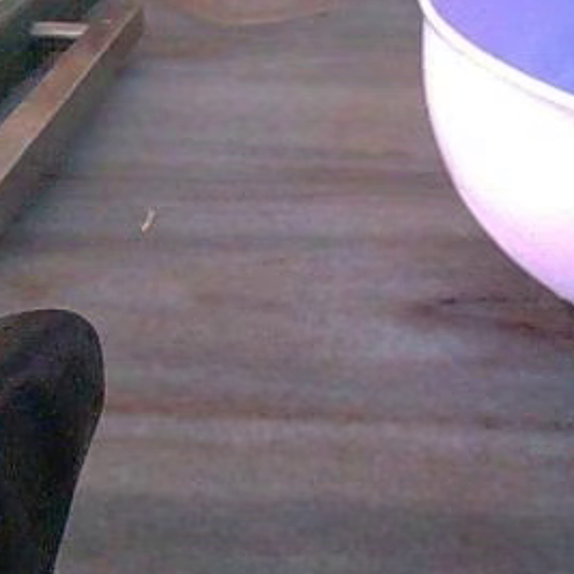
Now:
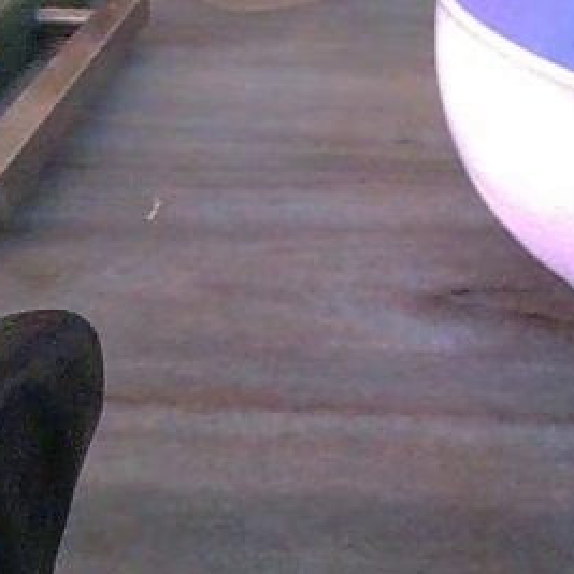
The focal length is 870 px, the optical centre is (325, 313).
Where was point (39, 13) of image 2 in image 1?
[34, 28]
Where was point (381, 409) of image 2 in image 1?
[370, 417]
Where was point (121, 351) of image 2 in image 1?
[115, 360]
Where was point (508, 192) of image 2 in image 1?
[494, 204]
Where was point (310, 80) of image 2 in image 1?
[302, 94]
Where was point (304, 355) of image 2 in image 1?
[294, 364]
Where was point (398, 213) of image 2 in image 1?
[388, 225]
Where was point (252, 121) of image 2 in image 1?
[244, 134]
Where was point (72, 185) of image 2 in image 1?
[66, 197]
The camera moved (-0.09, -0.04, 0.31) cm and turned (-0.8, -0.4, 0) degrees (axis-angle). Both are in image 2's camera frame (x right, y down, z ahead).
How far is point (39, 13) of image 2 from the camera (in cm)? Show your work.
Match in image 1: (34, 28)
Lens distortion: small
With the camera's turn undone = (34, 28) rotated by (0.8, 0.4, 0) degrees = (39, 15)
Shift in y = 15 - 13 = 2 px, too small to triangulate
Depth by eye ~ 27.6 cm
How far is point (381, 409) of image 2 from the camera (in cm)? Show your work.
Match in image 1: (370, 417)
Lens distortion: small
With the camera's turn undone = (370, 417) rotated by (0.8, 0.4, 0) degrees = (376, 405)
Shift in x = 376 - 381 = -5 px, too small to triangulate
Depth by eye ~ 16.3 cm
